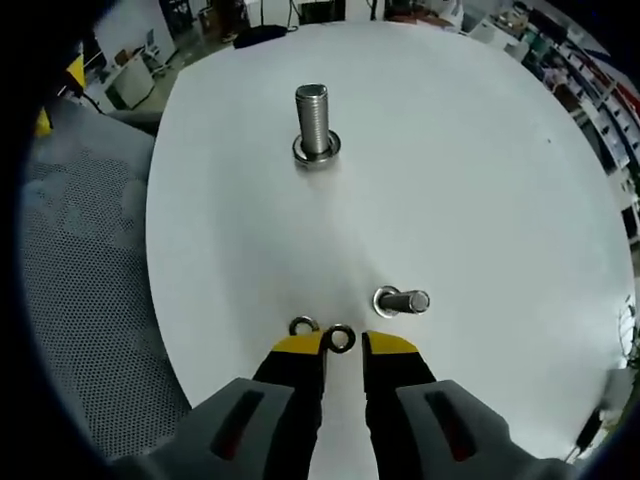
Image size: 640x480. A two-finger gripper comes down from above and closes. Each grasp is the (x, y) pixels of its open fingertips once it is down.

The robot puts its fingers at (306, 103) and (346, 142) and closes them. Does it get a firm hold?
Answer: Yes

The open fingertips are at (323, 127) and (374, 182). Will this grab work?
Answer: No

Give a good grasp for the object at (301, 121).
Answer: [[283, 129], [344, 124]]

